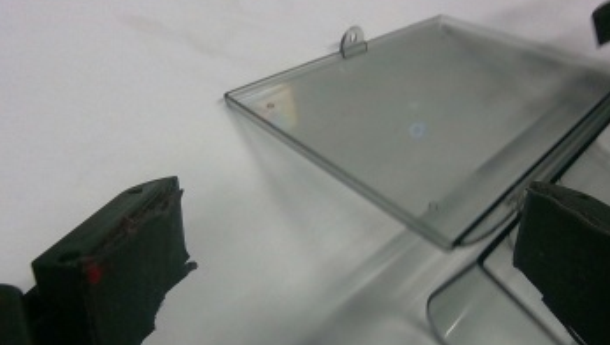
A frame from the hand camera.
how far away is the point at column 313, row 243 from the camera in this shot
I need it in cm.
About 15.0cm
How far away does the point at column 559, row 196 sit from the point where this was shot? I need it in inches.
About 3.2in
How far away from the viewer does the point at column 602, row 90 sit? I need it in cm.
About 27.2cm
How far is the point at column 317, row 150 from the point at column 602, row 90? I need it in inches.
About 9.3in
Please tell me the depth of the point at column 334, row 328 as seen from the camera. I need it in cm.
About 13.2cm
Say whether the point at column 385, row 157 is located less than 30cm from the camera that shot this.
Yes
